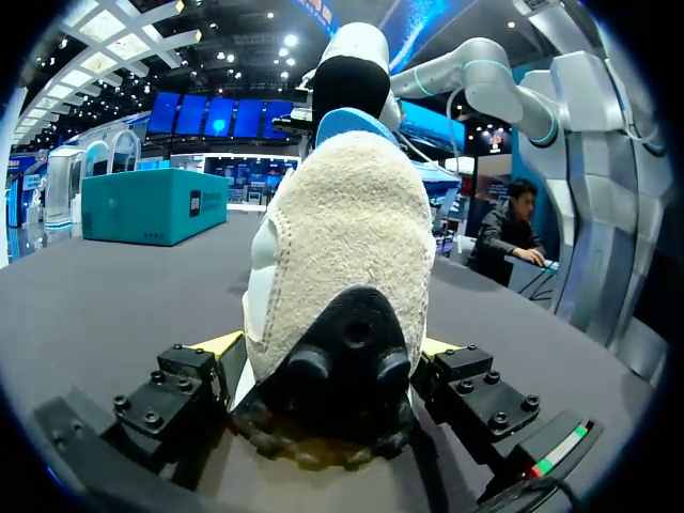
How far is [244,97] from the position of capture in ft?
14.32

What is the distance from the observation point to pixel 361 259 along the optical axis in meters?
0.06

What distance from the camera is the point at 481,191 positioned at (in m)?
3.93

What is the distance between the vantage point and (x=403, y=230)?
66mm

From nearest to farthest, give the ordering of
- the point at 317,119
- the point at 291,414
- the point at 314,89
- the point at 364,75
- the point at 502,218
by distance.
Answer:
the point at 291,414
the point at 364,75
the point at 314,89
the point at 317,119
the point at 502,218

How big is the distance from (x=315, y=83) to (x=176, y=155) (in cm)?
656.5

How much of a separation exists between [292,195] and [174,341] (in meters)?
0.14

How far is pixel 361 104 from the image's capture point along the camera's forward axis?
0.568ft

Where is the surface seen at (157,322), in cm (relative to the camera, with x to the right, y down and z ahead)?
(-14.3, 5.3, 13.5)

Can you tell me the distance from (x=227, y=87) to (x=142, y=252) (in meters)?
6.36

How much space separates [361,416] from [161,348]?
138 millimetres

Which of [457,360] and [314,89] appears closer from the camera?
[457,360]

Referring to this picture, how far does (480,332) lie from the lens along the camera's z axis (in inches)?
7.18

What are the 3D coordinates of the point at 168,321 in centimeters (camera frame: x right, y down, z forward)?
(-13.5, 5.3, 14.1)

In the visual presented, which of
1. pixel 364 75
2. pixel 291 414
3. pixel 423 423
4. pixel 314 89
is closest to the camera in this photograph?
pixel 291 414

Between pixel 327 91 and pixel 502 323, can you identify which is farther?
pixel 502 323

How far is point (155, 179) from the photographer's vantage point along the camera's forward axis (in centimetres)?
28.5

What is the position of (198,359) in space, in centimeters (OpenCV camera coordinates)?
(-4.7, 3.6, 6.2)

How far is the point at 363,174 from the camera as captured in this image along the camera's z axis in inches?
2.54

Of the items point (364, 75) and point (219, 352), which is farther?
point (364, 75)

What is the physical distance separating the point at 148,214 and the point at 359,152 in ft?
1.38

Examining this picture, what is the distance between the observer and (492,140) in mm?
3646

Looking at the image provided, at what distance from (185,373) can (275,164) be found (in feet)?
18.63
